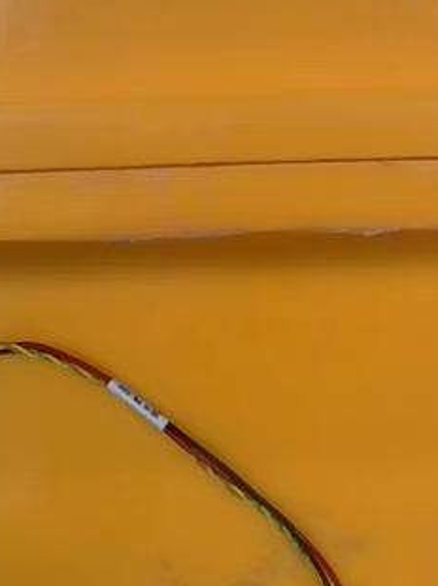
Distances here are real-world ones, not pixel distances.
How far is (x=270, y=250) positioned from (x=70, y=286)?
0.216 ft

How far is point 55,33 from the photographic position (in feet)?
0.797

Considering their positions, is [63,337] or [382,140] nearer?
[382,140]

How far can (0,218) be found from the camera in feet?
0.611

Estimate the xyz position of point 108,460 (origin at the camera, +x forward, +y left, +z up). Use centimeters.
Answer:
(25.7, 3.8, -5.8)

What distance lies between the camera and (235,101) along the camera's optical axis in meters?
0.181

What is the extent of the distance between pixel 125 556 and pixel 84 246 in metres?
0.109

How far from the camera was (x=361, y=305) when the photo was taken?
24.5cm

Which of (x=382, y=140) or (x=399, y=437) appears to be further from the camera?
(x=399, y=437)

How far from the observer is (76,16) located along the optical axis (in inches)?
9.52

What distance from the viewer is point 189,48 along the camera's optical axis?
0.241 m

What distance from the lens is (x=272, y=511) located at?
0.835ft

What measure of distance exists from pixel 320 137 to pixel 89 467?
14.1 centimetres

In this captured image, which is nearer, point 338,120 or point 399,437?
point 338,120

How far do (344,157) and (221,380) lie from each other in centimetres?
9.8

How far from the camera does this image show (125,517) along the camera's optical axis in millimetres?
259

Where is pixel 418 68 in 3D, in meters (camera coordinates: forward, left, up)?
(0.237, -0.062, 0.069)

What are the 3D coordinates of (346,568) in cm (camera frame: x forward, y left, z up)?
(25.6, -4.6, -9.9)

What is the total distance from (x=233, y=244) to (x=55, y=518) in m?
0.114

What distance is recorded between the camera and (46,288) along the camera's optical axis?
0.251 meters

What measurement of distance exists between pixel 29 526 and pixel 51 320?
0.243 feet
